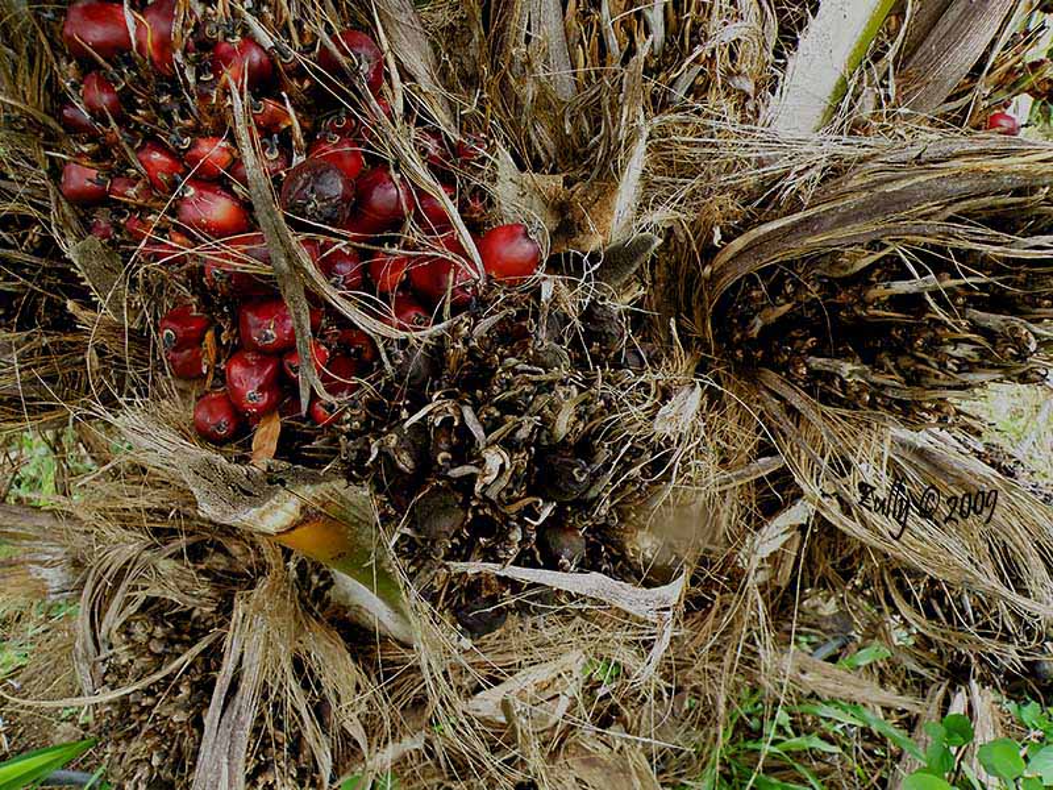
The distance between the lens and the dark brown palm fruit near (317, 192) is 43.7 centimetres.
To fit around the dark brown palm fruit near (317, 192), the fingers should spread 3.1 centimetres.
